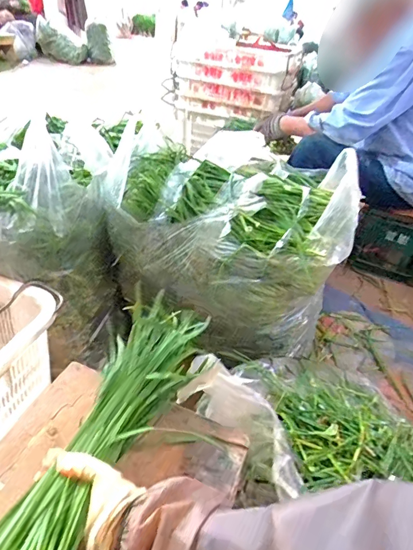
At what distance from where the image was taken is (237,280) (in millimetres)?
848

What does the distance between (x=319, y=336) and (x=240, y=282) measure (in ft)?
1.961

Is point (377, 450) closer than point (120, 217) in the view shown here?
Yes

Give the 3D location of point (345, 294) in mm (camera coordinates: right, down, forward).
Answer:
(510, 71, 1432)

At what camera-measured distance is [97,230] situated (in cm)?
85.3

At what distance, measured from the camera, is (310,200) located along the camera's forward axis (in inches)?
35.15

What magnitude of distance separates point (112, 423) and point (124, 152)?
0.668 meters

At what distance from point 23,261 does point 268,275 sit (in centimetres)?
51.3

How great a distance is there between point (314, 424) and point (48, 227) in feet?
2.152

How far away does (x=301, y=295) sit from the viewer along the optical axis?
0.858m

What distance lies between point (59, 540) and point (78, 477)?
0.186 ft

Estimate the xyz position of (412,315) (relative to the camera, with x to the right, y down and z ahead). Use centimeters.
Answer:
(77.8, 15.5, 146.7)

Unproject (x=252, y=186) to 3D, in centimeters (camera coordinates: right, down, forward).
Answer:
(11.2, -21.8, 95.9)

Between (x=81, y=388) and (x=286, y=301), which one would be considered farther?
(x=286, y=301)

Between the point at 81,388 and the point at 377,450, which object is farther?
the point at 377,450

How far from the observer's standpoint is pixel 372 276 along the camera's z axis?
1695 millimetres

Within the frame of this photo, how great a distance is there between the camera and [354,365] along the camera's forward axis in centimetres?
124.3

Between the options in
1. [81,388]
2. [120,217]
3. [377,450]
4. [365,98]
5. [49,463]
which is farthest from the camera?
[365,98]

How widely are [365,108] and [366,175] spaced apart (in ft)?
0.852

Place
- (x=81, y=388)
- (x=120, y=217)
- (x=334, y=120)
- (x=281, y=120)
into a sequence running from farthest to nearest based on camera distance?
(x=281, y=120), (x=334, y=120), (x=120, y=217), (x=81, y=388)

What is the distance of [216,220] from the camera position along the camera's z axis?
86.7 centimetres

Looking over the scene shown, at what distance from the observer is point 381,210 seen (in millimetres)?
1461

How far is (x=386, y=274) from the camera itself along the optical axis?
5.629 ft
